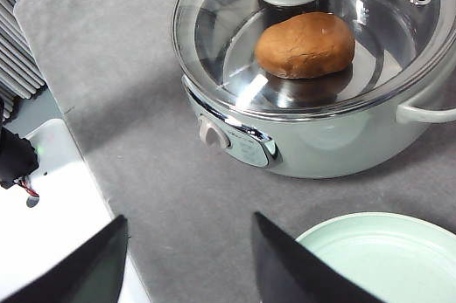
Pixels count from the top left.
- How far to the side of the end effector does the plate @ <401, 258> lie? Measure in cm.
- About 18.4 cm to the right, I think.
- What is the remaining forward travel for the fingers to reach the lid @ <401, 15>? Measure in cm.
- 28.1 cm more.
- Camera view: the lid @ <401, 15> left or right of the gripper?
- Should be right.
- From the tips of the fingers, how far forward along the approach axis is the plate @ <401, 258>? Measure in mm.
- Looks like 175 mm.
